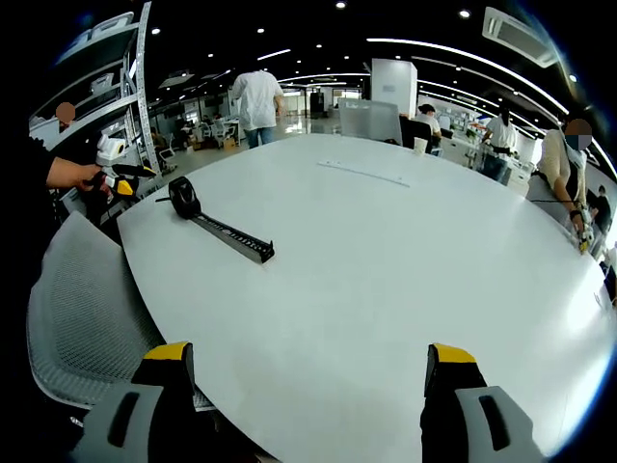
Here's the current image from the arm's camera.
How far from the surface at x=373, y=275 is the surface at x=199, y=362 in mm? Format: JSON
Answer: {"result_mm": 228}
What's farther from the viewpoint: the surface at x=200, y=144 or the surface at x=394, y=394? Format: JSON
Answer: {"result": "surface at x=200, y=144"}
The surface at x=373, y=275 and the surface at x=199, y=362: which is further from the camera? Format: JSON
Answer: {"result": "surface at x=373, y=275"}
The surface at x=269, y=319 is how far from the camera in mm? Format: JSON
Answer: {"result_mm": 206}
